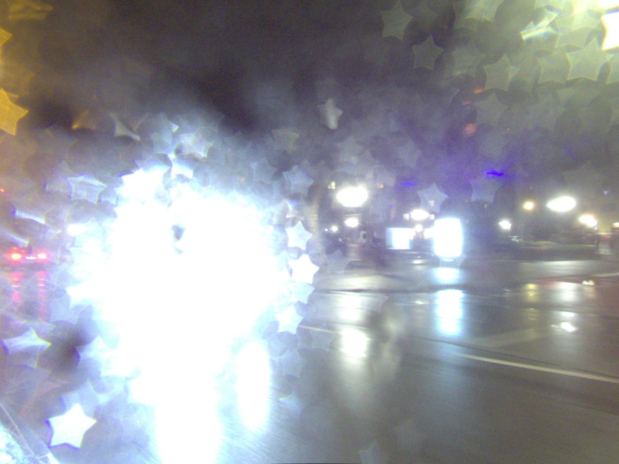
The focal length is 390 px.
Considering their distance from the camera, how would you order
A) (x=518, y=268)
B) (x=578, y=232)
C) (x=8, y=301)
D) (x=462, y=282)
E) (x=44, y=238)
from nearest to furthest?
1. (x=8, y=301)
2. (x=462, y=282)
3. (x=518, y=268)
4. (x=578, y=232)
5. (x=44, y=238)

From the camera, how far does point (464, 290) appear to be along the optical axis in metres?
12.2

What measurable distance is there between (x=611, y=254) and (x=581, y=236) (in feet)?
43.5

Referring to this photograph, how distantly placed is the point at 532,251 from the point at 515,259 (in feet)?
3.94

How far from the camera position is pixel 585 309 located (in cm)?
805

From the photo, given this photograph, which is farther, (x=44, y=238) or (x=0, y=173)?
(x=0, y=173)

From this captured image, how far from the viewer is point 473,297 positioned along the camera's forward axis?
10.6 metres

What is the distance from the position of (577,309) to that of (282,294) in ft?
25.7

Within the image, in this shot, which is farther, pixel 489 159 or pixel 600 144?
pixel 489 159

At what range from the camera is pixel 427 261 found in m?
23.6

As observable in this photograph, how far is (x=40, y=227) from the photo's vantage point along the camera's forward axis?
251 feet

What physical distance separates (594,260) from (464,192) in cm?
4698

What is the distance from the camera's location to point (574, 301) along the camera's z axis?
30.3 ft

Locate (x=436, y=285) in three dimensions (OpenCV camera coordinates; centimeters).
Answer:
(425, 175, 1277)

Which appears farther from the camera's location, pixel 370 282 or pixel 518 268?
pixel 518 268

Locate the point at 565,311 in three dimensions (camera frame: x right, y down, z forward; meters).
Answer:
(5.35, 1.61, 7.93)

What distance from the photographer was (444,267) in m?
19.0

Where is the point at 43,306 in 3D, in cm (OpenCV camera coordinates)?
(-682, 186, 1010)

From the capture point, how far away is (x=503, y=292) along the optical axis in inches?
452

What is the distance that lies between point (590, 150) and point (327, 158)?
36636 mm

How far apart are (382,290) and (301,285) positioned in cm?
372

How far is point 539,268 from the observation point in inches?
706

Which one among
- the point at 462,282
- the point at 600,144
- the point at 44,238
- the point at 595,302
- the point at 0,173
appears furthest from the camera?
the point at 0,173
